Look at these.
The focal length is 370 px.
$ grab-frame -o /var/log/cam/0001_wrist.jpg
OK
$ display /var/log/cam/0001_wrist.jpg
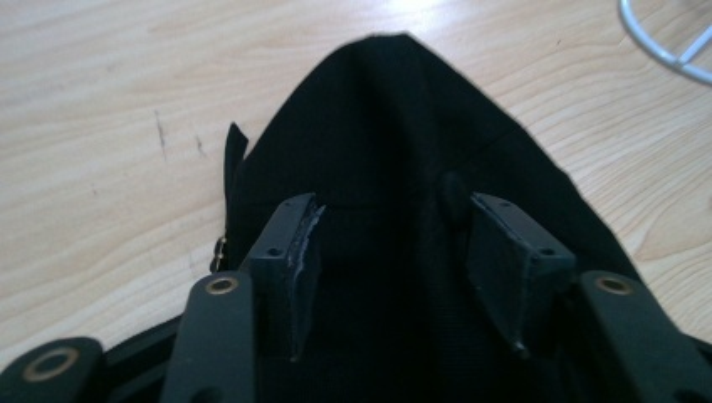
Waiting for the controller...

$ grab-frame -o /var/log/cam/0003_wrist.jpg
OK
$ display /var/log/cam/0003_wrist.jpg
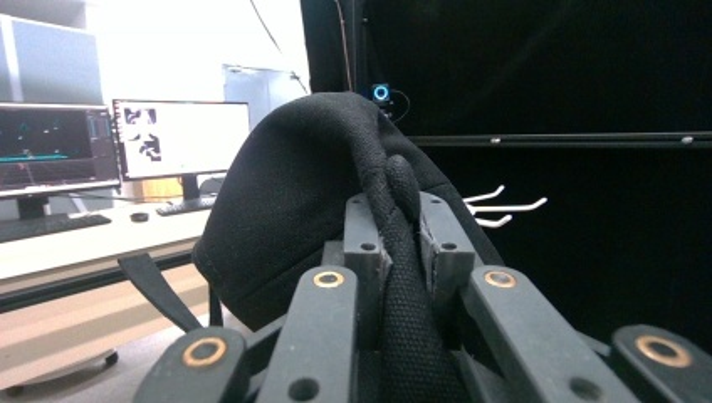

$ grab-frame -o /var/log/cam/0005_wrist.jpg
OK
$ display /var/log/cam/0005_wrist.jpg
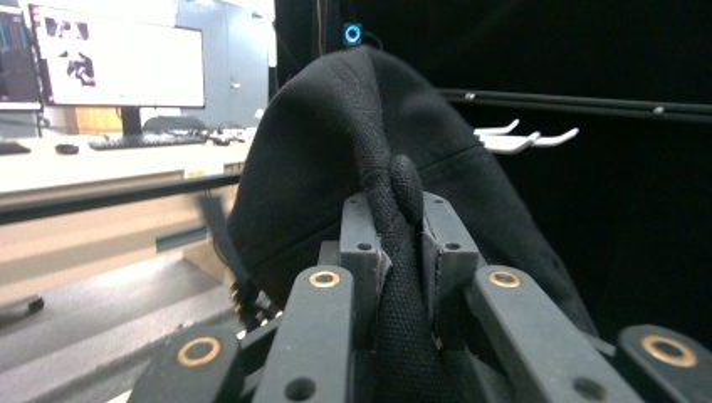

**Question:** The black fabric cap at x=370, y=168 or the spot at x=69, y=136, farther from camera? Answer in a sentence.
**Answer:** The spot at x=69, y=136 is the farther one.

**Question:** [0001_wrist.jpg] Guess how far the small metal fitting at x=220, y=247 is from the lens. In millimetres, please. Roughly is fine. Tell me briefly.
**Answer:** Depth: 188 mm.

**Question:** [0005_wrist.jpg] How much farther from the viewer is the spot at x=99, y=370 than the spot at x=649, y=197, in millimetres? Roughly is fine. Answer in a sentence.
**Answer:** It's 305 mm deeper.

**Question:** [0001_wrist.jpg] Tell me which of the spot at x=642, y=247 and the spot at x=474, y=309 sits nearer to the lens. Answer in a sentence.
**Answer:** Pretty sure it's the spot at x=474, y=309.

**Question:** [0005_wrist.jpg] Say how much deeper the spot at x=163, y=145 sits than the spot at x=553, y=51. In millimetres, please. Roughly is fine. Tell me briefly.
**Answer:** 496 mm, approximately.

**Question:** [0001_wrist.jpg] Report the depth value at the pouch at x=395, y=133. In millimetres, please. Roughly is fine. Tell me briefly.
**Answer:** 179 mm or so.

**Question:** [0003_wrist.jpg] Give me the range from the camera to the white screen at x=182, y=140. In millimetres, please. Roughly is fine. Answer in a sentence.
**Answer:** That's 1707 mm.

